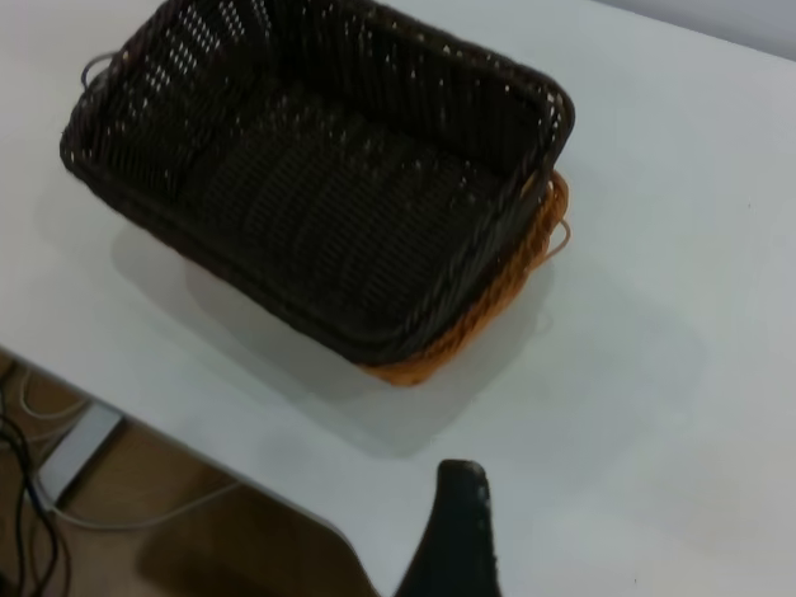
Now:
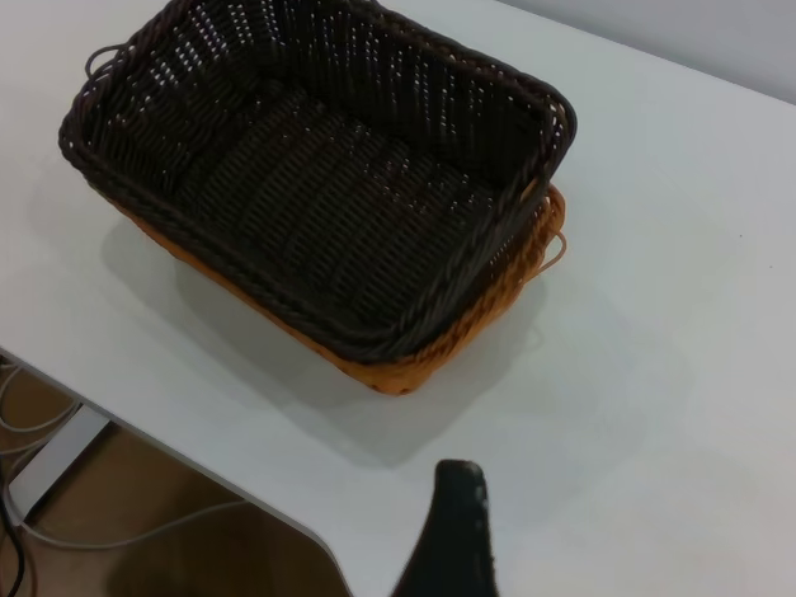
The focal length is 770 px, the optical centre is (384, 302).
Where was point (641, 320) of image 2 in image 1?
[647, 299]
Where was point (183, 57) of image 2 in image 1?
[178, 59]
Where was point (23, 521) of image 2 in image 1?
[54, 505]
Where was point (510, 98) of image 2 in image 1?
[507, 89]
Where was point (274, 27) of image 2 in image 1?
[267, 22]
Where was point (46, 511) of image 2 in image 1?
[75, 495]
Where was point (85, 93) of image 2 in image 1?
[83, 103]
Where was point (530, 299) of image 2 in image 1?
[535, 282]
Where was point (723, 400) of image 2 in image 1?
[729, 376]
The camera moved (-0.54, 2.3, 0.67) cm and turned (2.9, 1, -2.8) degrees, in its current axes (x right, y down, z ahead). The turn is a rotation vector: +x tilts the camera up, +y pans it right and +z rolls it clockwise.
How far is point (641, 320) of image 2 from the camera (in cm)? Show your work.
Same point in image 1: (647, 299)
Lens distortion: small
Corrected for the turn = (647, 299) rotated by (-2.9, -1, 2.8) degrees = (631, 350)
Parallax in y = 350 - 320 = 30 px
Pixels from centre = 350 - 302 = 48 px
Depth = (focal length * move down - pixels from centre * move ahead) / parallax = (770 * 2.3 - 48 * 0.67) / 30 = (1771 - 32.16) / 30 = 1738.84 / 30 = 58.0 cm
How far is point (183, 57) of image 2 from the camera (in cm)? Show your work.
Same point in image 1: (178, 59)
Lens distortion: small
Corrected for the turn = (178, 59) rotated by (-2.9, -1, 2.8) degrees = (178, 90)
Parallax in y = 90 - 57 = 33 px
Pixels from centre = 90 - 302 = -212 px
Depth = (focal length * move down - pixels from centre * move ahead) / parallax = (770 * 2.3 - (-212) * 0.67) / 33 = (1771 - (-142.04)) / 33 = 1913.04 / 33 = 58.0 cm
